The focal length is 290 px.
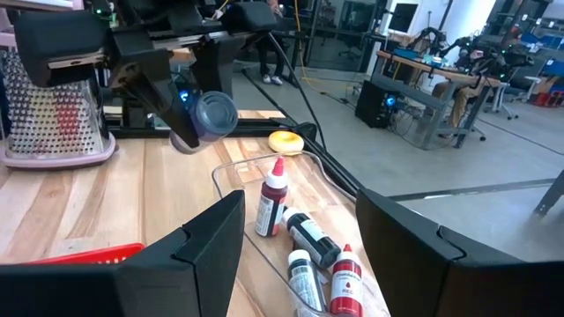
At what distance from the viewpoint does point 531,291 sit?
4.2 centimetres

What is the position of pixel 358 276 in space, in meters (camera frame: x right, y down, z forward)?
(0.092, 0.139, 0.338)

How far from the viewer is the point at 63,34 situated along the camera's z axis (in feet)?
0.53

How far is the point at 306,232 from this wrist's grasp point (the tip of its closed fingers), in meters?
0.29

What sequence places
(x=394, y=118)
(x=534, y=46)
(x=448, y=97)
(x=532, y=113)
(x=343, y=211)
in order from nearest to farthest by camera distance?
(x=343, y=211) → (x=448, y=97) → (x=394, y=118) → (x=534, y=46) → (x=532, y=113)

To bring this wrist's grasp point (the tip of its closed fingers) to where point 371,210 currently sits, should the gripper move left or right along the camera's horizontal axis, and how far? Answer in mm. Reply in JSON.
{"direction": "right", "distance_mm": 19}

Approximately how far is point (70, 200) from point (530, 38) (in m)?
6.08

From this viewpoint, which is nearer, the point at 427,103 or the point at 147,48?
the point at 147,48

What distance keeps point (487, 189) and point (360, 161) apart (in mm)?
1192

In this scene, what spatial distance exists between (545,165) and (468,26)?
205.2 centimetres

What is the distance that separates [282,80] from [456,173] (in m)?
2.90

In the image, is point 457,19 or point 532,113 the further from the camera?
point 532,113

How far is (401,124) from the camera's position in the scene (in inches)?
142.43

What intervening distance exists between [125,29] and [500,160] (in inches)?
163.43

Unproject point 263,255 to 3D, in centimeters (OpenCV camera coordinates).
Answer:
(-2.3, 13.1, 38.5)

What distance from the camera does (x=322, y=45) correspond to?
16.336ft

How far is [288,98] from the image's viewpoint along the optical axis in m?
4.15

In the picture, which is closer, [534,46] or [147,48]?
[147,48]

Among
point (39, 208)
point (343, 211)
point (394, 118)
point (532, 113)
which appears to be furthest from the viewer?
point (532, 113)

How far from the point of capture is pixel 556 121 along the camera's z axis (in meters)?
5.29

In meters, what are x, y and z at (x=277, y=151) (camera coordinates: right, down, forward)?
(-0.007, -0.015, 0.656)

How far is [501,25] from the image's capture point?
13.179 ft

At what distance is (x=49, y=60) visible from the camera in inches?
6.17

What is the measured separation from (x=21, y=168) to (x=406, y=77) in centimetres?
390.5

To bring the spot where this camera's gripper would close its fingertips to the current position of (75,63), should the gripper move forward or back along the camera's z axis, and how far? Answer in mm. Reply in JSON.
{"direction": "forward", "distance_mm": 61}

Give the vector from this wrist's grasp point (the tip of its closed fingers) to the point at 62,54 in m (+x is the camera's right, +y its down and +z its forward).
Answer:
(-0.133, -0.077, 0.051)

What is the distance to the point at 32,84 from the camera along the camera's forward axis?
0.41m
